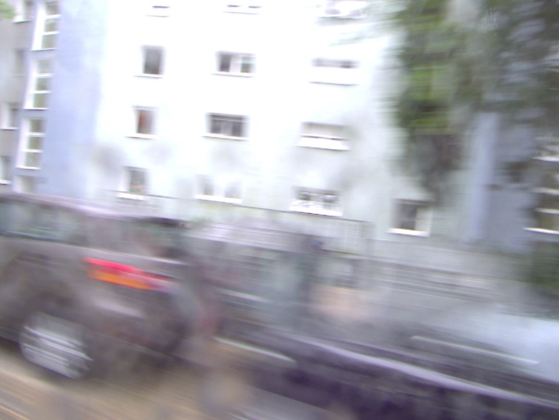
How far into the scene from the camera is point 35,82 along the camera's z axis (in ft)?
83.3

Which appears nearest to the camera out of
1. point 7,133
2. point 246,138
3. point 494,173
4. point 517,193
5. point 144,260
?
point 144,260

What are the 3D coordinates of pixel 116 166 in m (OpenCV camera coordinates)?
(-7.53, -1.93, 23.89)

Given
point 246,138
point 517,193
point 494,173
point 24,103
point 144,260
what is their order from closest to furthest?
point 144,260 < point 517,193 < point 494,173 < point 246,138 < point 24,103

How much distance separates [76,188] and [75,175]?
1.93 feet

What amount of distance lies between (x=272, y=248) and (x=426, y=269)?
77.7 inches

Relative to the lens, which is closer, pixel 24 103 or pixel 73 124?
pixel 73 124

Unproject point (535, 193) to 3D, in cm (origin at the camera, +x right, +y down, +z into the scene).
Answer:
(841, -52, 1628)

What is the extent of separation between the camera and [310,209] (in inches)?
876

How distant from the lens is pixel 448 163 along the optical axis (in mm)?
11999

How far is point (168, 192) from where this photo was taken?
23259 millimetres

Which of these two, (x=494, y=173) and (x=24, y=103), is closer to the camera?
(x=494, y=173)

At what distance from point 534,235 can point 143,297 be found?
62.0 feet

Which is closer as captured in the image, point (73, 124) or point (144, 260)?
point (144, 260)

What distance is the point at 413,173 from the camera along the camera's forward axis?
40.2ft

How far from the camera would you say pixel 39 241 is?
5267 mm

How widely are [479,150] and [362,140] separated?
477 cm

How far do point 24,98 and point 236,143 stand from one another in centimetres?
1093

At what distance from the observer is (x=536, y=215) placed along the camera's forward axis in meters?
16.5

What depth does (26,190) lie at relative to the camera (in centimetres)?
2532

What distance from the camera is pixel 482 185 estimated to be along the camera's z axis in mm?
19579

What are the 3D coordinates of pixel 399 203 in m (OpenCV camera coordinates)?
(5.14, -0.25, 21.34)

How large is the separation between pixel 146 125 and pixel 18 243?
22691mm
